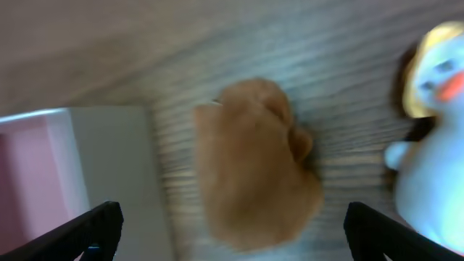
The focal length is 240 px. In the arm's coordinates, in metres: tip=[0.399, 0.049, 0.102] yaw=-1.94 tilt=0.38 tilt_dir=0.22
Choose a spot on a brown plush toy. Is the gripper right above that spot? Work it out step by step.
Brown plush toy: pixel (254, 170)
Where the gripper would land: (242, 189)
Error right in the picture ≈ 0.006 m
Error up in the picture ≈ 0.010 m
Picture right, in the arm's axes = (cos(yaw), sin(yaw)) = (cos(-1.94), sin(-1.94)) = (-0.361, -0.933)
Picture up, in the arm's axes = (-sin(yaw), cos(yaw)) = (0.933, -0.361)
Move = error right × picture right + error up × picture up = 0.006 × (-0.361, -0.933) + 0.010 × (0.933, -0.361) = (0.007, -0.009) m
New position = tip + move = (0.399, 0.049) + (0.007, -0.009) = (0.406, 0.040) m
Length of the move = √(0.007² + (-0.009)²) = 0.011 m
Lined up (within 0.02 m)? 0.011 < 0.02, so yes
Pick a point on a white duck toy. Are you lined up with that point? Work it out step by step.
White duck toy: pixel (435, 138)
Where the gripper would land: (242, 189)
Error right in the picture ≈ 0.104 m
Error up in the picture ≈ 0.026 m
Picture right, in the arm's axes = (cos(yaw), sin(yaw)) = (cos(-1.94), sin(-1.94)) = (-0.361, -0.933)
Picture up, in the arm's axes = (-sin(yaw), cos(yaw)) = (0.933, -0.361)
Move = error right × picture right + error up × picture up = 0.104 × (-0.361, -0.933) + 0.026 × (0.933, -0.361) = (-0.013, -0.106) m
New position = tip + move = (0.399, 0.049) + (-0.013, -0.106) = (0.386, -0.057) m
Length of the move = √((-0.013)² + (-0.106)²) = 0.107 m
Lined up (within 0.02 m)? 0.107 ≥ 0.02, so no
